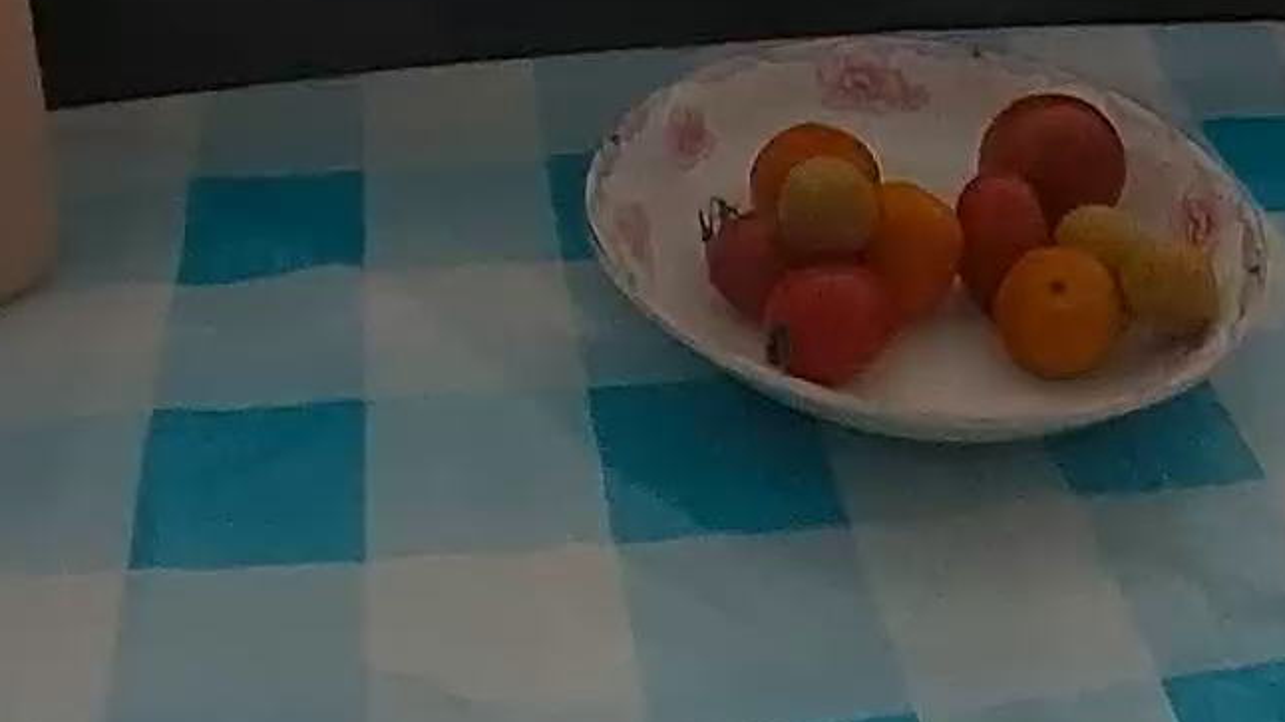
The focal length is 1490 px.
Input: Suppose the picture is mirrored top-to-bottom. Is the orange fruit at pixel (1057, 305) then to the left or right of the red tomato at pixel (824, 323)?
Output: right
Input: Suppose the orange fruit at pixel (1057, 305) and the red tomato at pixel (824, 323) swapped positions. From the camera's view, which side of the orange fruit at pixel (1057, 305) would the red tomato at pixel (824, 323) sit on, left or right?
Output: right
